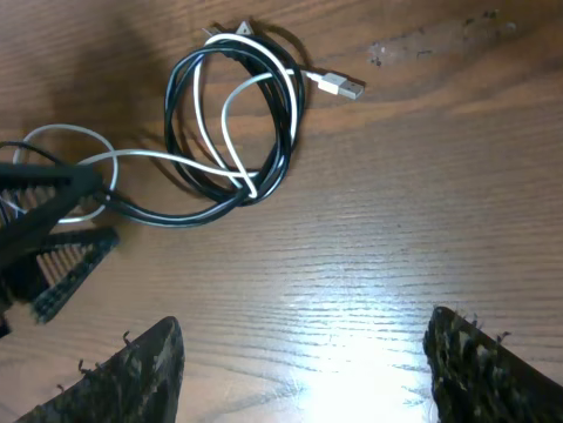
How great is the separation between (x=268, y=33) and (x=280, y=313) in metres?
0.199

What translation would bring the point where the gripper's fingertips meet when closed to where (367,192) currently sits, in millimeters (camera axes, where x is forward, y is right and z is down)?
(153, 53, -47)

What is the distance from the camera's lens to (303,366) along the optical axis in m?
0.280

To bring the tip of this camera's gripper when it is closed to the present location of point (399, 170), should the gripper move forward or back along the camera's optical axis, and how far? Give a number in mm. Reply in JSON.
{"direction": "forward", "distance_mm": 143}

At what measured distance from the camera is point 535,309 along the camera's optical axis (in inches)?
8.54

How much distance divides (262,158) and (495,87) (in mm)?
153

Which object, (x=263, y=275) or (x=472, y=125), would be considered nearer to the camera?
(x=472, y=125)

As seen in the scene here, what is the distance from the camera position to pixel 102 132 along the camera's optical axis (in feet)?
1.079

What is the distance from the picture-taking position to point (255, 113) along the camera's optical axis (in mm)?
272

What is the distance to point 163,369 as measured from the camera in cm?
8.3

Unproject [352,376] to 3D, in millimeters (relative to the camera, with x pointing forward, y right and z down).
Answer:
(266, 50, 116)

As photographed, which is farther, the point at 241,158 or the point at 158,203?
the point at 158,203

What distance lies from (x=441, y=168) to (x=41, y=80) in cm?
35.1

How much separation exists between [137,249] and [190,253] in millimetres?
54

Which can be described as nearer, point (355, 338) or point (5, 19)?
point (355, 338)

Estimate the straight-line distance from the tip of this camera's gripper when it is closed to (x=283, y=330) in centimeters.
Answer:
19.6

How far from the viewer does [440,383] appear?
90 millimetres

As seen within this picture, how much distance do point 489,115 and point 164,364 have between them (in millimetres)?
215

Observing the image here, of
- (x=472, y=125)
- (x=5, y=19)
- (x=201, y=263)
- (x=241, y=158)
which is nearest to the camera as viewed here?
(x=472, y=125)

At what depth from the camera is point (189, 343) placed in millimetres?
319

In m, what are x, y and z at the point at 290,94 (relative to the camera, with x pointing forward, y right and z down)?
(0.251, 0.006, -0.077)

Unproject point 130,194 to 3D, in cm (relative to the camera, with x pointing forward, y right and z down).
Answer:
(32.4, -12.7, -1.4)

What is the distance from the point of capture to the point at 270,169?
0.880 feet

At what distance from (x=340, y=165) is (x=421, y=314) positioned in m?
0.110

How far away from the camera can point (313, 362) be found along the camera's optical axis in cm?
27.7

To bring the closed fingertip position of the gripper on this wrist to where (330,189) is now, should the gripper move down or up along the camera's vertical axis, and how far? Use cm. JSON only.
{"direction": "up", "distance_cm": 4.9}

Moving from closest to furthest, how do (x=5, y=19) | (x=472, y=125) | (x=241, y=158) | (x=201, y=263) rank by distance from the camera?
(x=472, y=125) → (x=241, y=158) → (x=201, y=263) → (x=5, y=19)
